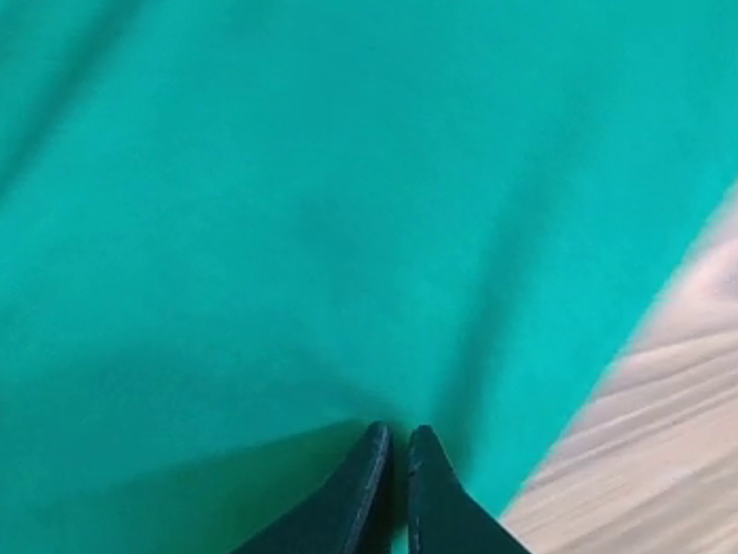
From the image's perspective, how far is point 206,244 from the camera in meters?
0.141

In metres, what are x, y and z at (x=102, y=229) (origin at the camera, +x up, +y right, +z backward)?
(0.007, -0.042, -0.135)

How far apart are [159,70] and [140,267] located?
31 millimetres

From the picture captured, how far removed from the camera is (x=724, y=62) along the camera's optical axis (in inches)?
6.91

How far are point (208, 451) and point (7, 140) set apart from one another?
5.9 cm

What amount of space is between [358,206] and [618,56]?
0.063 m

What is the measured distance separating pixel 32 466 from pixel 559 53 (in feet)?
0.393

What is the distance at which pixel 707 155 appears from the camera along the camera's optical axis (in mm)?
176

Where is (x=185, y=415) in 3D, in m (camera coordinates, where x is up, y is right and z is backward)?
(-0.024, -0.031, -0.144)

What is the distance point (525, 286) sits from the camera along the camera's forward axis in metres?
0.166

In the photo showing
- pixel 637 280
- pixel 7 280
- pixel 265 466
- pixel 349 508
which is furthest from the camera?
pixel 637 280

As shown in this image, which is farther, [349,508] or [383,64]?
[383,64]

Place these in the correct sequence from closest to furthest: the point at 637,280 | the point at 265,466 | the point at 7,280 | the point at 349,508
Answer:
1. the point at 349,508
2. the point at 7,280
3. the point at 265,466
4. the point at 637,280

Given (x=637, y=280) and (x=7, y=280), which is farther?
(x=637, y=280)

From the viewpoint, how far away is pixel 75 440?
13.7 cm

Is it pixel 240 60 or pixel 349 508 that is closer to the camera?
pixel 349 508

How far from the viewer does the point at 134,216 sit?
136 millimetres

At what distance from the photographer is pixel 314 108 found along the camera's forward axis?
14.5 centimetres

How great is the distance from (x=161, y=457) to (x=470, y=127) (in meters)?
0.081

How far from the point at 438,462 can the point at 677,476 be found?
0.092 m

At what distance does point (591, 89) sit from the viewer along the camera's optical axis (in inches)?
6.48

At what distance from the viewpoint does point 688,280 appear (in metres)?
0.177

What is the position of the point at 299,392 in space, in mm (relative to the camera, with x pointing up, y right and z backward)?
(-21, -13, -151)
